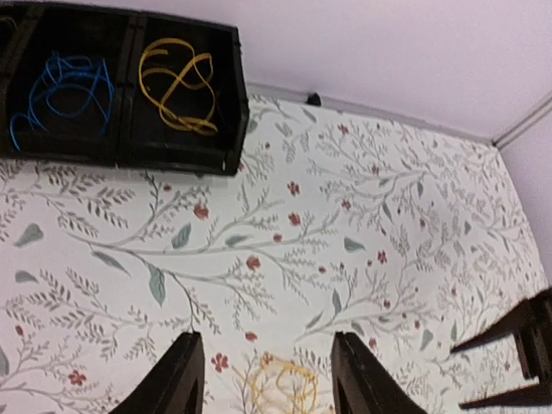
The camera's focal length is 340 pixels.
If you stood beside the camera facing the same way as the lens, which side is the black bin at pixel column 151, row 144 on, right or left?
left

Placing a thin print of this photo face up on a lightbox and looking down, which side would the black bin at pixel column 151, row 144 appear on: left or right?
left

